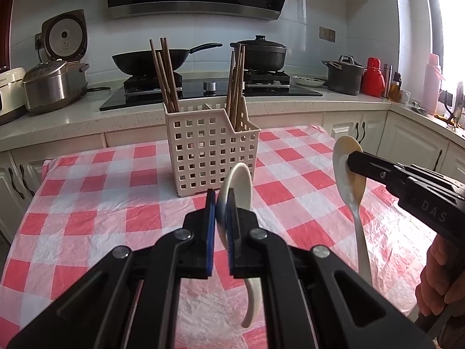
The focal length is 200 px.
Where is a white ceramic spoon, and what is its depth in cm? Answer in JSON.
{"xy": [349, 183], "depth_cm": 15.7}
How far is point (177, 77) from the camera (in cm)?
69.3
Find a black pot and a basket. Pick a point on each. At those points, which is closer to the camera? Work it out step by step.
Black pot: pixel (264, 55), depth ≈ 73.5 cm
Basket: pixel (206, 146), depth ≈ 30.7 cm
Depths: 30.7 < 73.5
Answer: basket
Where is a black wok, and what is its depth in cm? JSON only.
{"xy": [133, 62], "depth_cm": 60.7}
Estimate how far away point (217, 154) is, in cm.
31.9
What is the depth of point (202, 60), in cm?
103.8
